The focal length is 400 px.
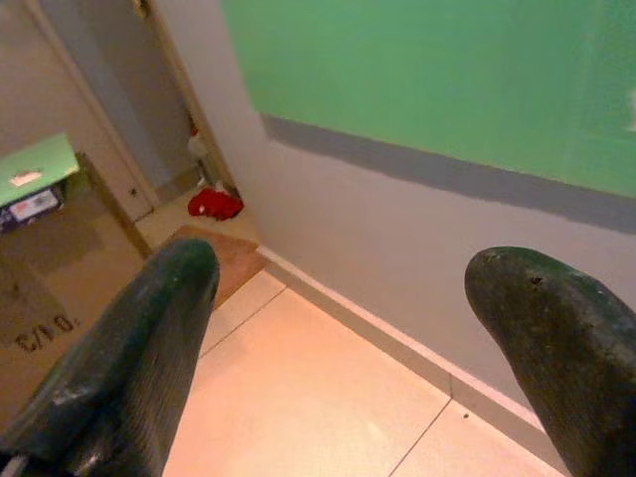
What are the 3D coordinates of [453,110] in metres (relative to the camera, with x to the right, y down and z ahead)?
(0.146, -0.129, 0.420)

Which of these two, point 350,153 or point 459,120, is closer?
point 459,120

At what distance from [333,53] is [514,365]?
0.49m

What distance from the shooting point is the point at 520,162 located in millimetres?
396

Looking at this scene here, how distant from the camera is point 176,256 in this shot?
0.276 feet

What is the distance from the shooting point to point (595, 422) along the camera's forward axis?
0.06 m

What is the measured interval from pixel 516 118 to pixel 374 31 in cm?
17.9

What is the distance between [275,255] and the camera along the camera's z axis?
111.9cm

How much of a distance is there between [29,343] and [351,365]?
0.72 metres

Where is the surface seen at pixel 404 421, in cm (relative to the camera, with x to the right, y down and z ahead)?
(18.0, 37.3, 79.4)

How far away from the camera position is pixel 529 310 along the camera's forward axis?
0.252 feet

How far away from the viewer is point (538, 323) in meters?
0.07

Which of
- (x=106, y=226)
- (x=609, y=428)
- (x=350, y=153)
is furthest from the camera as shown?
(x=106, y=226)

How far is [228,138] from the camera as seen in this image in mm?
931

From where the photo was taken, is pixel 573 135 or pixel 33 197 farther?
pixel 33 197

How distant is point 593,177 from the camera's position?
0.35 metres

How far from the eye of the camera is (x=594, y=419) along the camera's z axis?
0.06 meters

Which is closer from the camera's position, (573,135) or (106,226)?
(573,135)

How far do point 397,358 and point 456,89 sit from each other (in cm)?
64.0

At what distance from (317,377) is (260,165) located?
0.49 metres

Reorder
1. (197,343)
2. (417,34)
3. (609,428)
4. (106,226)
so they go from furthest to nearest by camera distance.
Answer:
(106,226) → (417,34) → (197,343) → (609,428)

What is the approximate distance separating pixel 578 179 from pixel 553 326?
35.8 centimetres

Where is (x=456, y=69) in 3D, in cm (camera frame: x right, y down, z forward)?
(13.9, -16.1, 39.0)
